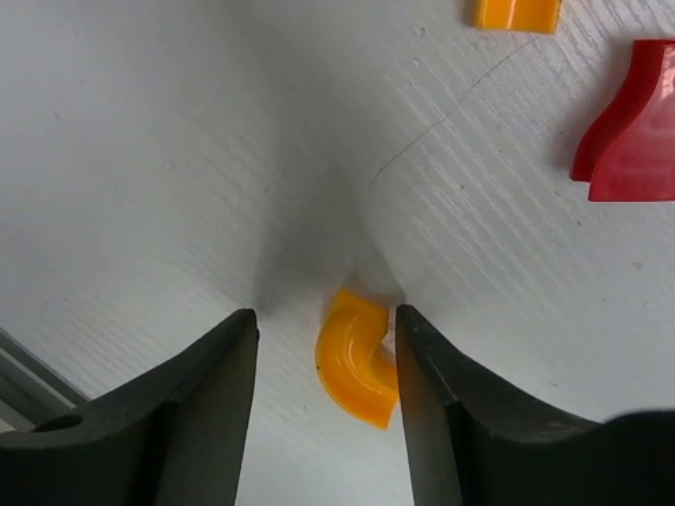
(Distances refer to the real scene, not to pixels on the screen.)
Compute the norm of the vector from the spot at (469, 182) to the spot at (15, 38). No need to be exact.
About 0.11 meters.
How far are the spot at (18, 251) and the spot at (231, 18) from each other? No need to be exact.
About 0.09 meters.
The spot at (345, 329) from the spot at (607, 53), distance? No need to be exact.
About 0.09 meters.
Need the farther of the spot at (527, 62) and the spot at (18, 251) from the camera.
The spot at (18, 251).
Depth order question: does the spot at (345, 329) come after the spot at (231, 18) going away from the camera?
Yes.
